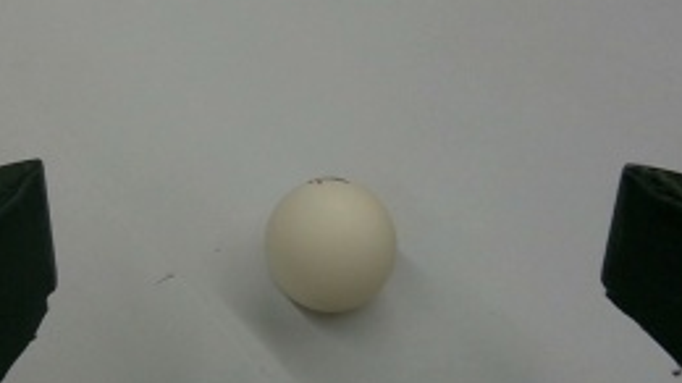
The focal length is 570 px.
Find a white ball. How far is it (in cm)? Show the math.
Location: (329, 232)
Edge pixels: (330, 179), (330, 310)
Size in pixels = 310 − 179 = 131 px
Real size ≈ 3.8 cm
Depth = focal length × real size ÷ size in pixels = 570 × 3.8 ÷ 131 = 16.5 cm
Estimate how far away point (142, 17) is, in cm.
27.1
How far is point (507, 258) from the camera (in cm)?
19.8
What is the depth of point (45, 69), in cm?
24.0
